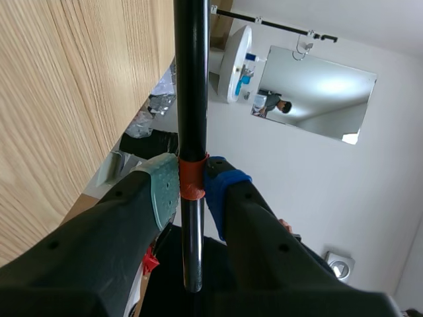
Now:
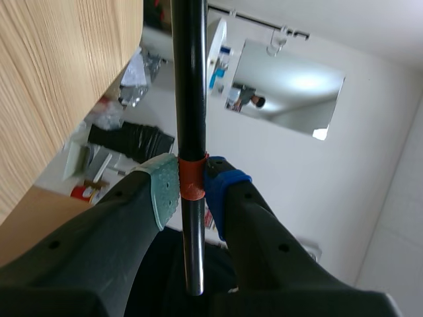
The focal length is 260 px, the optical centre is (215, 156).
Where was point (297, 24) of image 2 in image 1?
[323, 28]
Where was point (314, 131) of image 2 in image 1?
[344, 136]
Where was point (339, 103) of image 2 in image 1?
[370, 106]
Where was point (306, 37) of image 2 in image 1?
[334, 41]
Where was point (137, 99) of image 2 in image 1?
[166, 107]
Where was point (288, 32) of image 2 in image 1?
[315, 36]
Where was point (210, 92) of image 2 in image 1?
[236, 98]
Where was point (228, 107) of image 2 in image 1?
[254, 114]
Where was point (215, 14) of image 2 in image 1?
[240, 23]
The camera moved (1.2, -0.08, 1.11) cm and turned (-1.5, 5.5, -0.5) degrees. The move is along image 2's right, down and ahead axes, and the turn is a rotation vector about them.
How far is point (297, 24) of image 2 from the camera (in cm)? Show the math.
In image 1: (323, 28)
Lens distortion: small
With the camera's turn undone = (323, 28) rotated by (1.5, -5.5, 0.5) degrees = (297, 25)
Disparity in y = 25 - 24 = 1 px, too small to triangulate
Estimated depth ~ 208.2 cm
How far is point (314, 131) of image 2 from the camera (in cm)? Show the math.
In image 1: (344, 136)
Lens distortion: small
With the camera's turn undone = (344, 136) rotated by (1.5, -5.5, 0.5) degrees = (315, 131)
Disparity in x = 315 - 314 = 1 px, too small to triangulate
Estimated depth ~ 222.0 cm
